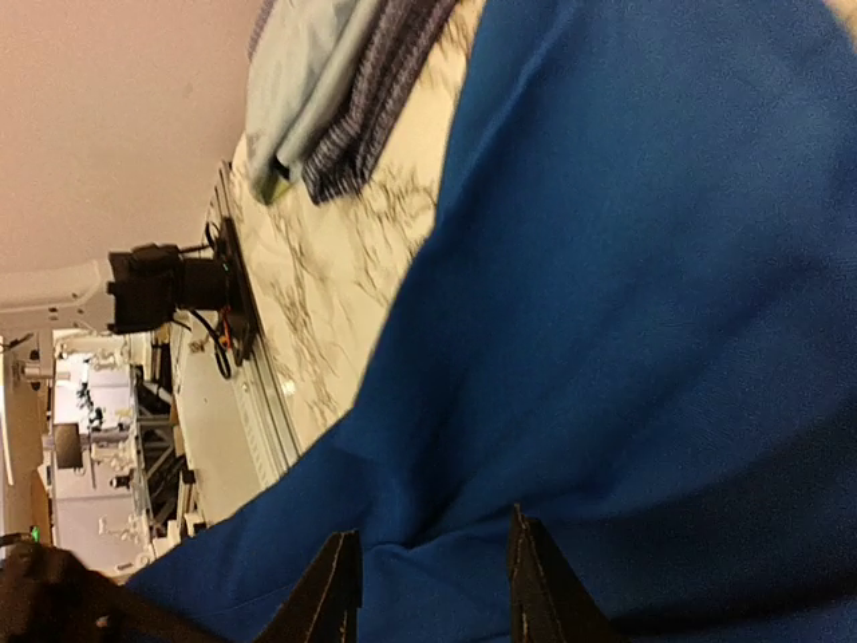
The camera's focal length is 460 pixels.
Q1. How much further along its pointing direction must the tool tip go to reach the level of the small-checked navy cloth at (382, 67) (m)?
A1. The small-checked navy cloth at (382, 67) is 0.206 metres ahead.

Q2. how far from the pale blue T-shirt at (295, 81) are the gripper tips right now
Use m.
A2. It measures 0.257 metres.

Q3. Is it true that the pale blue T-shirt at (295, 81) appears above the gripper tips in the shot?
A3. Yes.

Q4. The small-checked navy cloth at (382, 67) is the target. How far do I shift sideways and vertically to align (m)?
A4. Go 0.019 metres to the left and 0.111 metres up.

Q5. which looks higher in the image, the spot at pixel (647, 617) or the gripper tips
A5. In the image, the gripper tips appear higher than the spot at pixel (647, 617).

